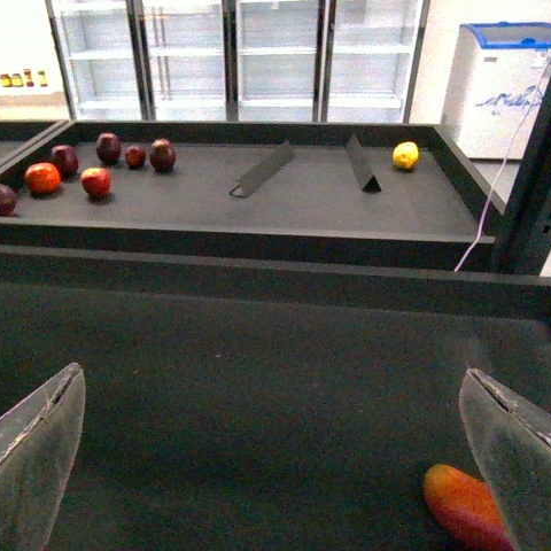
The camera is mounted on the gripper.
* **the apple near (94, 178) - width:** 7 centimetres
